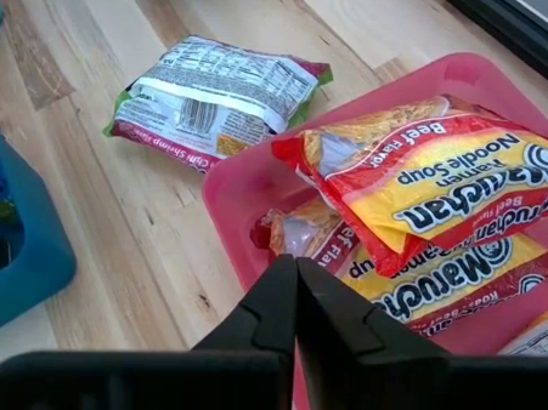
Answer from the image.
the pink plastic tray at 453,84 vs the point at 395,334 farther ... The pink plastic tray at 453,84
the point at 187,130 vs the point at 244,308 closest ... The point at 244,308
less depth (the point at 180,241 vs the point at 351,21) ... The point at 180,241
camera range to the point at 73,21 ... 39.1 cm
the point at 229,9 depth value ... 37.3 cm
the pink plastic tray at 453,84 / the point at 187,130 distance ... 17.8 cm
